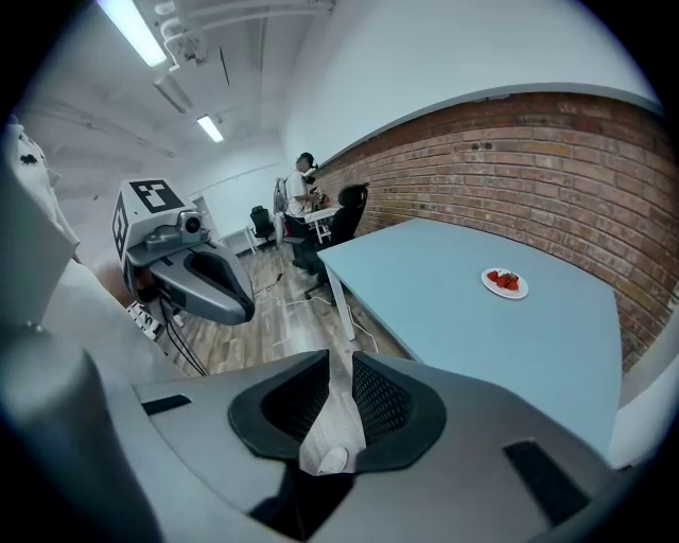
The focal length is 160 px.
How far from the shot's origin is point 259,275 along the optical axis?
2533 millimetres

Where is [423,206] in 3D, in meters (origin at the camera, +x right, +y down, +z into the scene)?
(0.557, -0.434, 0.971)

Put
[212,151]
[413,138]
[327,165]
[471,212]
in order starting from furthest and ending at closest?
[212,151] → [327,165] → [413,138] → [471,212]

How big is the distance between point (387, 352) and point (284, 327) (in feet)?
3.05

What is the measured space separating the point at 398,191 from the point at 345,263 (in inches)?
33.06

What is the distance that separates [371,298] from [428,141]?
0.98 metres

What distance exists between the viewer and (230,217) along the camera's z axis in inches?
133.21

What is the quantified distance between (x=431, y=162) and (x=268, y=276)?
2461 millimetres

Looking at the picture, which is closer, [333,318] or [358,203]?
[358,203]

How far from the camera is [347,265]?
66.4 centimetres

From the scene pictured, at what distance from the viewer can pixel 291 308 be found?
1626 mm

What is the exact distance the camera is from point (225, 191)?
3087 millimetres

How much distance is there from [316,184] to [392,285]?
108.22 inches

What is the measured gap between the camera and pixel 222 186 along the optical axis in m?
3.01

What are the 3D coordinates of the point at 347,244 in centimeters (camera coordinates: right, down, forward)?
(3.3, -14.4, 88.0)

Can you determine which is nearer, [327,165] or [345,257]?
[345,257]

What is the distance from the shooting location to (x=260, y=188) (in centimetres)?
340.0

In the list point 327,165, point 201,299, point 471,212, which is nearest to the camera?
point 201,299

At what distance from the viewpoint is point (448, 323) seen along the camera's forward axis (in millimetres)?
316

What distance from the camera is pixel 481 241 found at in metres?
0.59

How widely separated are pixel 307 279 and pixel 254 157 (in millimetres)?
3352

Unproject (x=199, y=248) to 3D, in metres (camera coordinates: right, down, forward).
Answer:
(-0.163, -0.025, 0.148)

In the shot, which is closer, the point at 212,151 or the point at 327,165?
the point at 327,165
